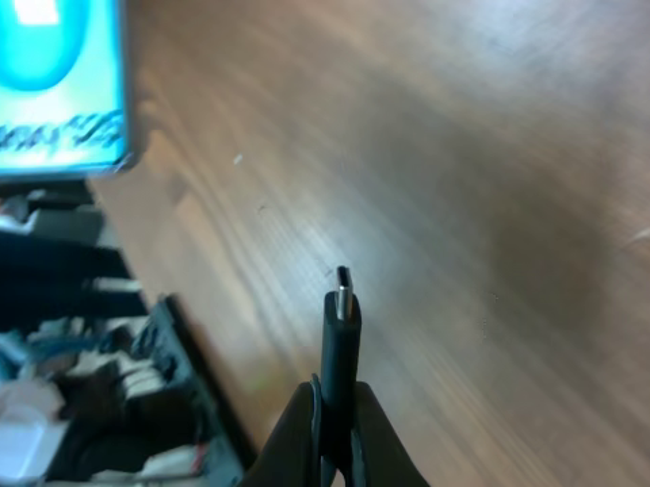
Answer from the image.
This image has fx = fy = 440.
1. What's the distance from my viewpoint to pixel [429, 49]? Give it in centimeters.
About 30.8 cm.
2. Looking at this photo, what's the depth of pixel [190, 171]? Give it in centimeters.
Its depth is about 52.2 cm.
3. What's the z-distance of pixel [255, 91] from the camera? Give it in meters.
About 0.442 m from the camera.
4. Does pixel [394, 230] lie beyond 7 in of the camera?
Yes.
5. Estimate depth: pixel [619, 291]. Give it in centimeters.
Somewhere near 22.7 cm.
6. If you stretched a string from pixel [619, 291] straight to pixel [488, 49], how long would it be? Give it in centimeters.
Straight line: 16.8 cm.
